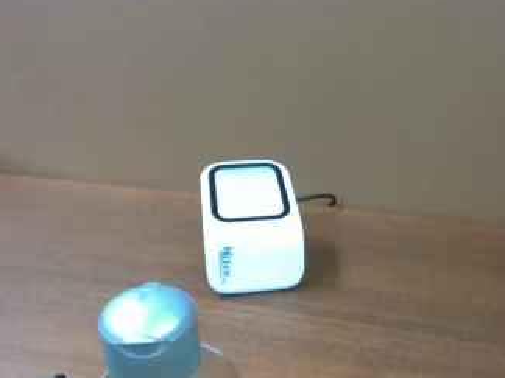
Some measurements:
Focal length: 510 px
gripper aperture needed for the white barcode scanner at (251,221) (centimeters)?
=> Around 9.0 cm.
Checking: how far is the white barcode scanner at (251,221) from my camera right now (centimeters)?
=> Around 46.4 cm.
